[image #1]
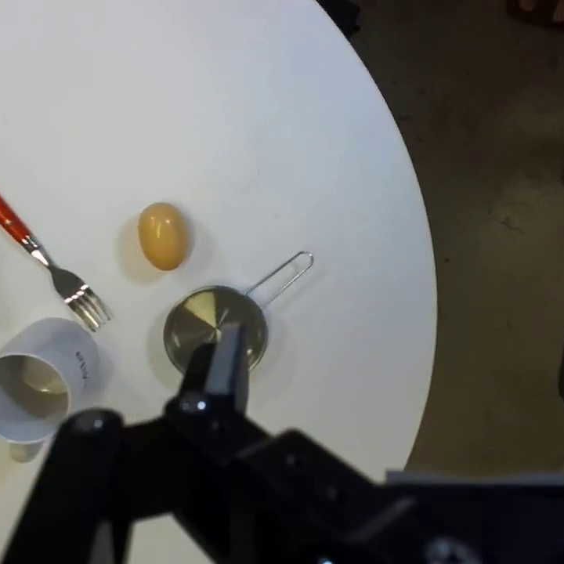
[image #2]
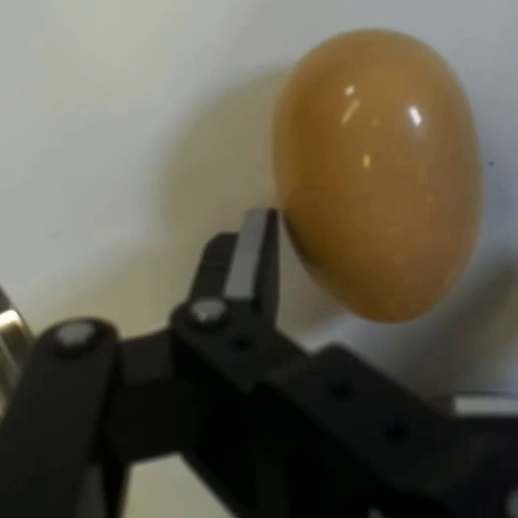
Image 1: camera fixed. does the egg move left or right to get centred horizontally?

Right.

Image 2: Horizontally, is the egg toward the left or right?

Right.

